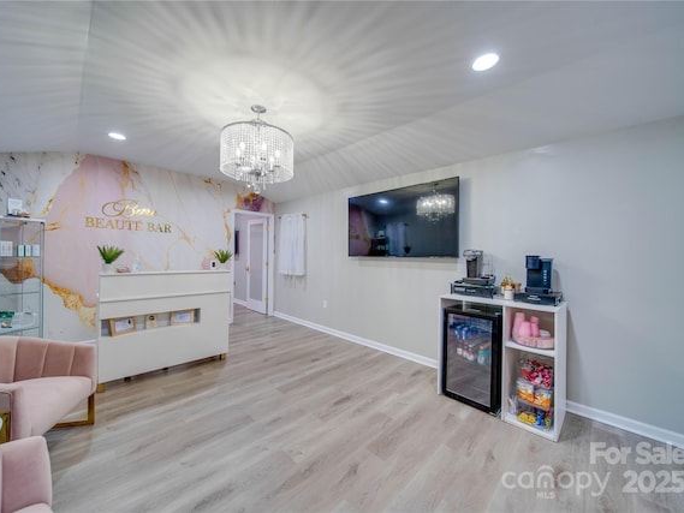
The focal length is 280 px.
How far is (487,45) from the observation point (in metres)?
1.64

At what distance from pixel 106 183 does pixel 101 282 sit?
1.89 meters

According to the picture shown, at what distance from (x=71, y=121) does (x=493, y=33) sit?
140 inches

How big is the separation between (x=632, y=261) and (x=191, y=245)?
5263mm

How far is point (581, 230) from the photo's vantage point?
2.47 metres

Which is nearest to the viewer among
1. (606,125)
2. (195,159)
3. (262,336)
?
(606,125)

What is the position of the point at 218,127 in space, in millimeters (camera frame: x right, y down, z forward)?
(-1255, -1297, 2719)

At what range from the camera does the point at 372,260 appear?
4053mm

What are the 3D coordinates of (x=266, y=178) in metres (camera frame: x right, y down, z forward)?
(-0.73, -0.75, 2.60)

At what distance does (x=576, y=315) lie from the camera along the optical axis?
8.19 ft

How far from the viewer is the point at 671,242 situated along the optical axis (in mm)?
2144

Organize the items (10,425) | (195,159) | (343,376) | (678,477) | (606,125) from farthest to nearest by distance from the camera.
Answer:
(195,159) → (343,376) → (606,125) → (678,477) → (10,425)

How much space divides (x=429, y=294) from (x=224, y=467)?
8.68ft

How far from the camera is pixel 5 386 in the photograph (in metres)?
1.38

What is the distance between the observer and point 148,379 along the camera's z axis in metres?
2.84

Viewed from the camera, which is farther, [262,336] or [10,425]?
[262,336]

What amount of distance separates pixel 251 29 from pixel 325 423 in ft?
8.93

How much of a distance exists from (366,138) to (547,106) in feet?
5.07

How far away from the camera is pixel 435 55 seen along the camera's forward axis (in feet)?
5.64

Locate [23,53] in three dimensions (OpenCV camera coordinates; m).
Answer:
(-1.91, -1.22, 1.56)

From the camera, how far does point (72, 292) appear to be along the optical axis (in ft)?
11.2

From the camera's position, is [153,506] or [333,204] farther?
[333,204]

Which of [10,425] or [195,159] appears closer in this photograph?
[10,425]
